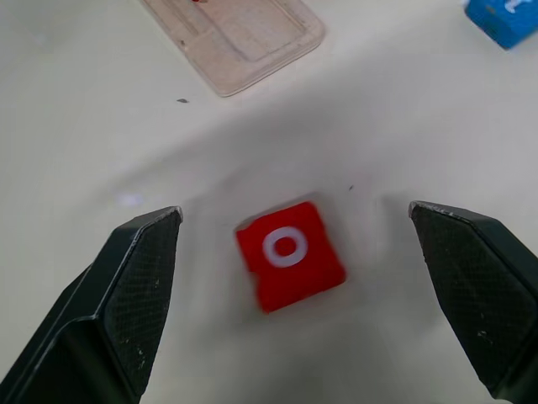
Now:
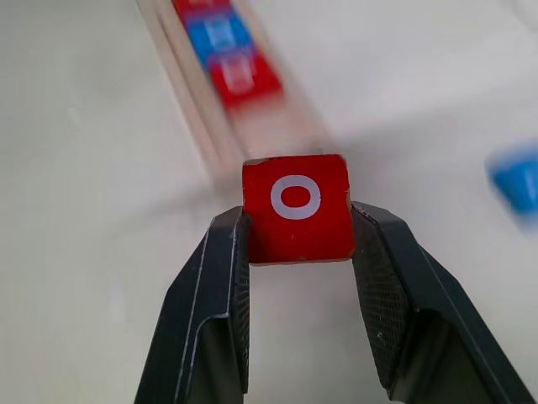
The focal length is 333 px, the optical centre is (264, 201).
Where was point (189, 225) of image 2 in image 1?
[175, 101]
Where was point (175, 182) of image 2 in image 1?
[151, 67]
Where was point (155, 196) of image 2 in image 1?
[134, 84]
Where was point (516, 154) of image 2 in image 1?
out of view
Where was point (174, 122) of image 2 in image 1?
[135, 13]
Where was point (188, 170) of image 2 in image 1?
[161, 53]
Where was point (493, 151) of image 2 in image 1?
out of view
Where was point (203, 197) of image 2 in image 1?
[183, 74]
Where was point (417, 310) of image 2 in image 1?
on the gripper
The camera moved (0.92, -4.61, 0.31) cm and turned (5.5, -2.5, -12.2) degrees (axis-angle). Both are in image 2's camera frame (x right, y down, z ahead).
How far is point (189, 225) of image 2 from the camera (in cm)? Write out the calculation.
Same point in image 1: (175, 101)
Lens distortion: small
Without the rotation = (175, 101) rotated by (-5.5, 2.5, 12.2) degrees = (211, 121)
Shift in y = 121 - 225 = -104 px
Pixels from centre = 121 - 201 = -80 px
Depth = (focal length * move down - pixels from centre * move ahead) / shift = (333 * (-4.61) - (-80) * 0.31) / (-104) = (-1535.13 - (-24.8)) / (-104) = -1510.33 / (-104) = 14.5 cm
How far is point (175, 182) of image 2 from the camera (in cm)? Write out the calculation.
Same point in image 1: (151, 67)
Lens distortion: small
Without the rotation = (151, 67) rotated by (-5.5, 2.5, 12.2) degrees = (197, 86)
Shift in y = 86 - 182 = -96 px
Pixels from centre = 86 - 201 = -115 px
Depth = (focal length * move down - pixels from centre * move ahead) / shift = (333 * (-4.61) - (-115) * 0.31) / (-96) = (-1535.13 - (-35.65)) / (-96) = -1499.48 / (-96) = 15.6 cm
